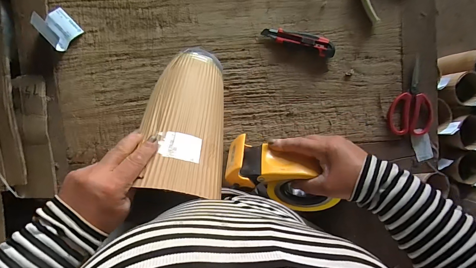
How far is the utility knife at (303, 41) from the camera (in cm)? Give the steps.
Edge pixels: (263, 29), (334, 53)
Physical size parallel to the image plane ≈ 17.4 cm
Size in pixels = √((334 − 263)² + (53 − 29)²) = 75 px
Focal length ≈ 250 px
Distance = focal length × physical size ÷ size in pixels = 250 × 17.4 ÷ 75 = 58.0 cm
